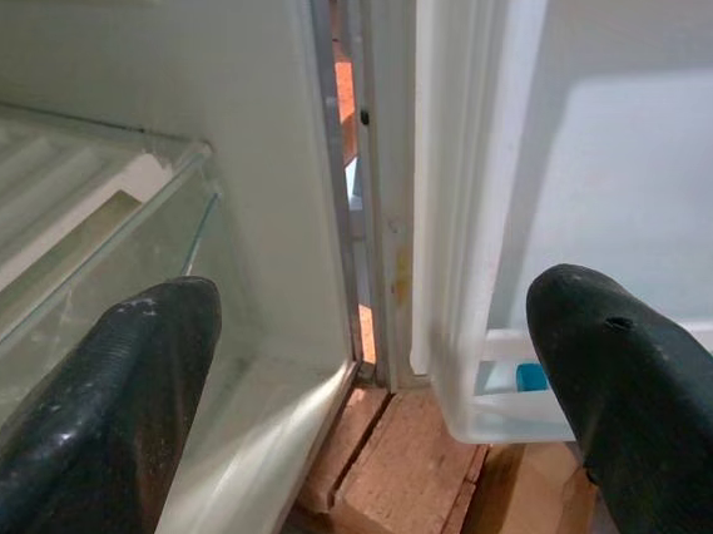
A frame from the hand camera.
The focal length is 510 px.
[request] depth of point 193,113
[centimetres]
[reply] About 30.8 centimetres
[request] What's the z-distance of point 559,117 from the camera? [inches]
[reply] About 10.3 inches
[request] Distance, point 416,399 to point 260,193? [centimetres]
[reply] About 26.0 centimetres
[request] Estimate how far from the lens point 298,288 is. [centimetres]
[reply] About 40.1 centimetres
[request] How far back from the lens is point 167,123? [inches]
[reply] About 12.5 inches
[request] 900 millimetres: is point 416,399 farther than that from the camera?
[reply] No
